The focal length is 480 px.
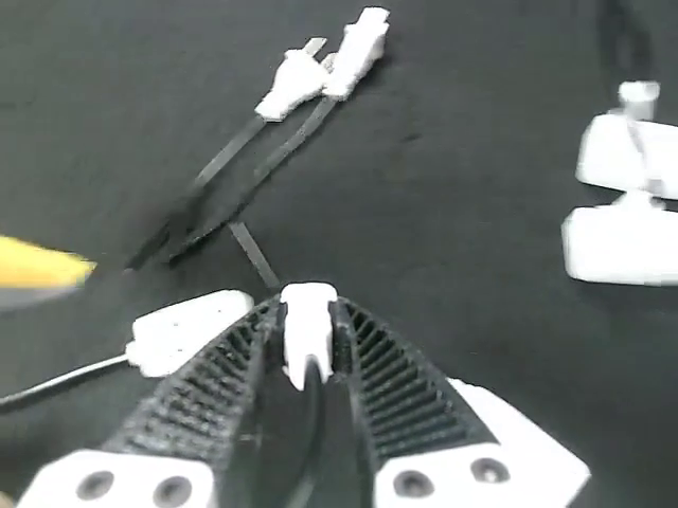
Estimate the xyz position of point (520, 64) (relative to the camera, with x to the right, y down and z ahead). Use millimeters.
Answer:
(102, -99, 262)

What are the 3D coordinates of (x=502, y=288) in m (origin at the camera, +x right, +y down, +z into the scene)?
(0.079, 0.019, 0.225)

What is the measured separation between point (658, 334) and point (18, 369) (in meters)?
0.296

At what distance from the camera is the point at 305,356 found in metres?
0.119

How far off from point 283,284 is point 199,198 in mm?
66

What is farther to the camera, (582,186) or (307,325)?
(582,186)

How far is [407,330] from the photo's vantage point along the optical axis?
223 mm

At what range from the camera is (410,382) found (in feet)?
0.325

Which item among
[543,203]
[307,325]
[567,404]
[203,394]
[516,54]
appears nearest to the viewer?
[203,394]

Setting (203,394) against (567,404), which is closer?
(203,394)

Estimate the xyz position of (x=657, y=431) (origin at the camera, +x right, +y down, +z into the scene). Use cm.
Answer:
(13.6, 7.7, 20.1)

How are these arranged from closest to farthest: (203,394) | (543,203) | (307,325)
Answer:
1. (203,394)
2. (307,325)
3. (543,203)

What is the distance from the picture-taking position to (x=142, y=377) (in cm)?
22.5

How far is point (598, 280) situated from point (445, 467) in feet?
0.583

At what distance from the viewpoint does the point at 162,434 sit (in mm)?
84

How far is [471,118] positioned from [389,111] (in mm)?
43

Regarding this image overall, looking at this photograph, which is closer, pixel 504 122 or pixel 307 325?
pixel 307 325

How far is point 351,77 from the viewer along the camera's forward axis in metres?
0.258

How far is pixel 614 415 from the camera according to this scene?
0.205m

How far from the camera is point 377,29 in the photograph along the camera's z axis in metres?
0.265

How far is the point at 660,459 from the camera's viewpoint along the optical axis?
0.649 ft

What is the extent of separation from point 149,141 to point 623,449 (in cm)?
27.1

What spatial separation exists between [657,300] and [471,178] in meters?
0.100
